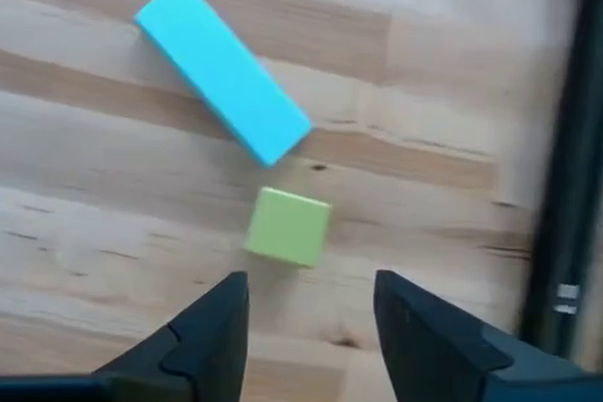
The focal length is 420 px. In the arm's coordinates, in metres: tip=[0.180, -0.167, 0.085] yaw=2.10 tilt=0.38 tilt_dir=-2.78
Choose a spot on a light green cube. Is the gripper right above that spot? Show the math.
Light green cube: pixel (288, 226)
Where the gripper would land: (290, 262)
Error right in the picture: about -0.001 m
Error up in the picture: about 0.014 m
Picture right, in the arm's axes = (cos(yaw), sin(yaw)) = (cos(2.10), sin(2.10)) = (-0.505, 0.863)
Picture up, in the arm's axes = (-sin(yaw), cos(yaw)) = (-0.863, -0.505)
Move = error right * picture right + error up * picture up = -0.001 * (-0.505, 0.863) + 0.014 * (-0.863, -0.505) = (-0.012, -0.008) m
Goal = tip + move = (0.180, -0.167) + (-0.012, -0.008) = (0.168, -0.175) m
Distance to move = sqrt((-0.012)^2 + (-0.008)^2) = 0.014 m
Lined up (within 0.02 m)? 0.014 < 0.02, so yes
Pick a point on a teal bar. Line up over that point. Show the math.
Teal bar: pixel (221, 71)
Where the gripper would land: (290, 262)
Error right in the picture: about -0.031 m
Error up in the picture: about 0.086 m
Picture right, in the arm's axes = (cos(yaw), sin(yaw)) = (cos(2.10), sin(2.10)) = (-0.505, 0.863)
Picture up, in the arm's axes = (-sin(yaw), cos(yaw)) = (-0.863, -0.505)
Move = error right * picture right + error up * picture up = -0.031 * (-0.505, 0.863) + 0.086 * (-0.863, -0.505) = (-0.059, -0.070) m
Goal = tip + move = (0.180, -0.167) + (-0.059, -0.070) = (0.121, -0.237) m
Distance to move = sqrt((-0.059)^2 + (-0.070)^2) = 0.092 m
Already lined up (within 0.02 m)? 0.092 >= 0.02, so no
